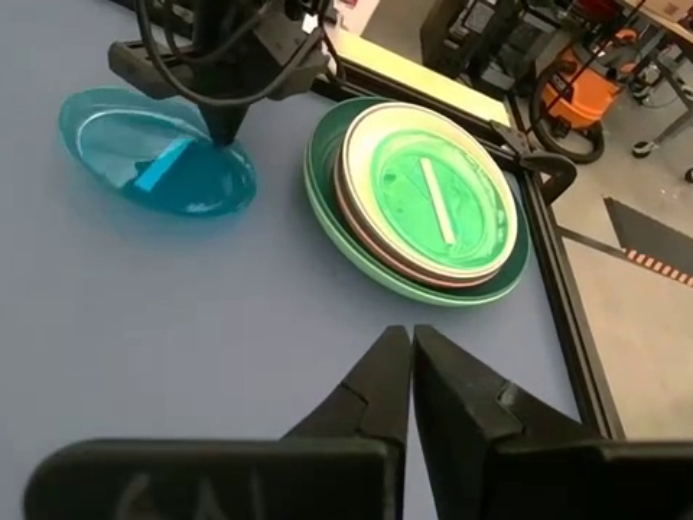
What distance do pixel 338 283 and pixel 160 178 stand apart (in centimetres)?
17.0

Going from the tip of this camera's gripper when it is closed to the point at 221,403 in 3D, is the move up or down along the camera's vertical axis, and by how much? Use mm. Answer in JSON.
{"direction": "down", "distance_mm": 74}

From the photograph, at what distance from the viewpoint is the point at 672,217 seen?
3.065 meters

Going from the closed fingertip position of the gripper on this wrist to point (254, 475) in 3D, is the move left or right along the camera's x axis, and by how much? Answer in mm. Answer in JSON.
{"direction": "left", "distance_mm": 21}

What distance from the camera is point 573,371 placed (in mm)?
452

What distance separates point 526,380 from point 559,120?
3.104m

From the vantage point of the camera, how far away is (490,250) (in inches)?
17.59

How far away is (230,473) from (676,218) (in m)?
3.772

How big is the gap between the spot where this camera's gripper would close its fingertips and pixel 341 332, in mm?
272

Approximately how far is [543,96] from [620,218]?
3.087ft

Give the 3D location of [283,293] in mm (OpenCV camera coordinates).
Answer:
(-50, 27, 377)

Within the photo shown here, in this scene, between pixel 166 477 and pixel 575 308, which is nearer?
pixel 166 477

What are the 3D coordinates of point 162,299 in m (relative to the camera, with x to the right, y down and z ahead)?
(-0.128, 0.028, 0.332)

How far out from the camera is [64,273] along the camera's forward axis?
31.5 cm

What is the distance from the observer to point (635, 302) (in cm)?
227.1

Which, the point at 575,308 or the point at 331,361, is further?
the point at 575,308

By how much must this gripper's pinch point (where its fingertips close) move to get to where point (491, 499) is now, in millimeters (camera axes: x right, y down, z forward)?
(5, 11, -50)

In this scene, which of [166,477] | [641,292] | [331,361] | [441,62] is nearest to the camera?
[166,477]

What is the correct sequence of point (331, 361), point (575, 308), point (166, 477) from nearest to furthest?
1. point (166, 477)
2. point (331, 361)
3. point (575, 308)

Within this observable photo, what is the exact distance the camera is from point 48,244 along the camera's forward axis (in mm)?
322

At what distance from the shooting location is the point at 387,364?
0.271 ft

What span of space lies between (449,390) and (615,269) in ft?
8.777

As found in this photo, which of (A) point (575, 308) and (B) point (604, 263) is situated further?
(B) point (604, 263)

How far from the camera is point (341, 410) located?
6.6 centimetres

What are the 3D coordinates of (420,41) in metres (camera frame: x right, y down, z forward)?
(0.471, -1.378, 2.957)

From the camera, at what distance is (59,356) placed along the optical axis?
11.19 inches

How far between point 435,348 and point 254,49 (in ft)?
1.033
